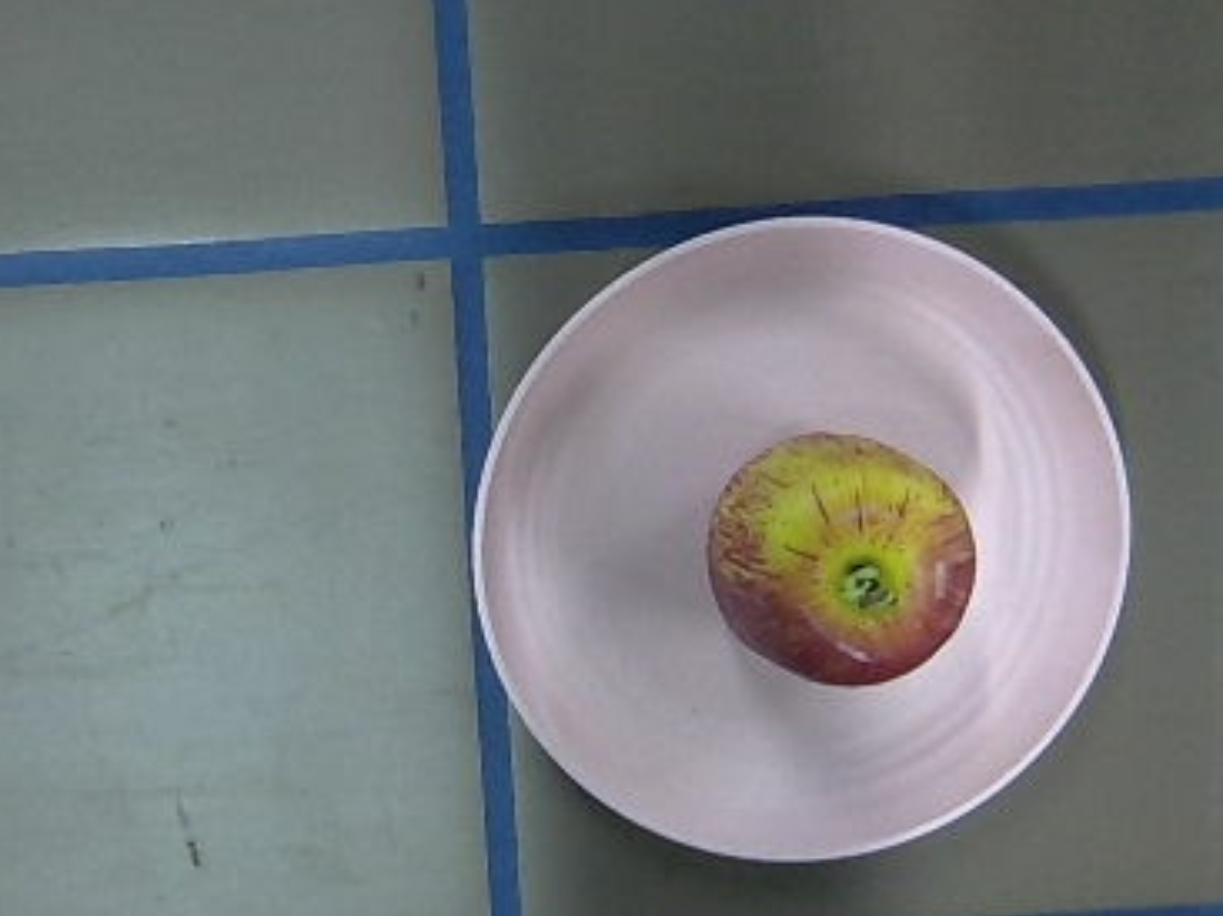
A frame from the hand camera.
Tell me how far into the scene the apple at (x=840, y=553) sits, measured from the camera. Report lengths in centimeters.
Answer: 42.3
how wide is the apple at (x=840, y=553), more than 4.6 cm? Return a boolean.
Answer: true
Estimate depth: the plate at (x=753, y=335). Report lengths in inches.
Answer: 18.9
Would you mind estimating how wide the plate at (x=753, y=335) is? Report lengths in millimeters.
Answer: 199
